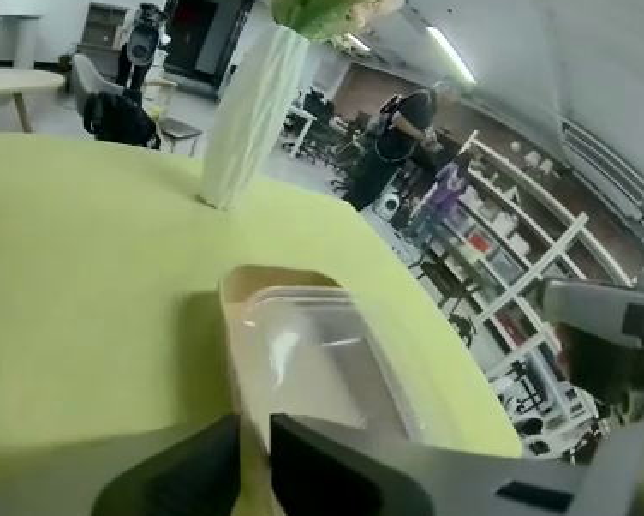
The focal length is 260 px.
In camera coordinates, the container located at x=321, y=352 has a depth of 21.1 centimetres.
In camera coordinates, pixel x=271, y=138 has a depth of 30.1 centimetres.
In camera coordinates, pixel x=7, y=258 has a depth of 10.7 centimetres.
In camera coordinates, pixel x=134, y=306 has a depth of 15.7 centimetres.
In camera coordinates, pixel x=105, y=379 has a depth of 11.0 centimetres.
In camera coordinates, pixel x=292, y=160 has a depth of 424.4 centimetres.
